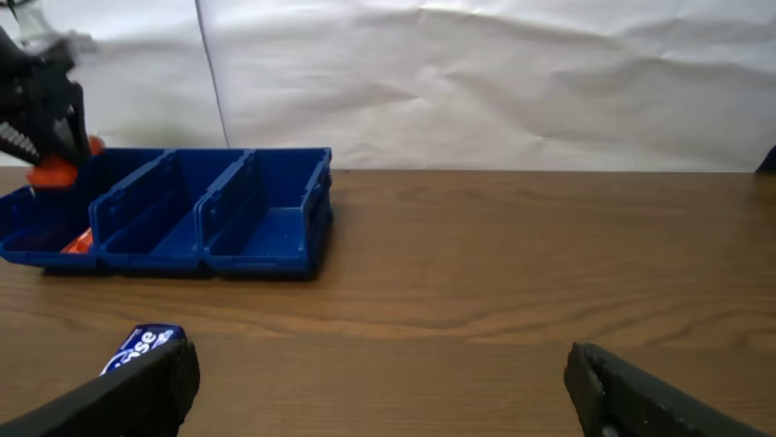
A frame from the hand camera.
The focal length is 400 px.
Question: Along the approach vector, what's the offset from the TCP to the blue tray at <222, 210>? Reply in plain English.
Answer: To be level with the blue tray at <222, 210>, the gripper must still advance 26.8 centimetres.

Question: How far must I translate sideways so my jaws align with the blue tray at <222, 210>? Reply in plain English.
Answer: The TCP must translate sideways to align with the blue tray at <222, 210>, by 16.4 centimetres left.

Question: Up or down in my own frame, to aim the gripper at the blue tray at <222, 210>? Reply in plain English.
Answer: To aim directly at the blue tray at <222, 210>, the end effector must shift, in its own frame, down.

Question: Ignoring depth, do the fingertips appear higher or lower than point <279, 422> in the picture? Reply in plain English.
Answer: In the picture, the fingertips appear higher than point <279, 422>.

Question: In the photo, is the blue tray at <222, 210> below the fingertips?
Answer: No.

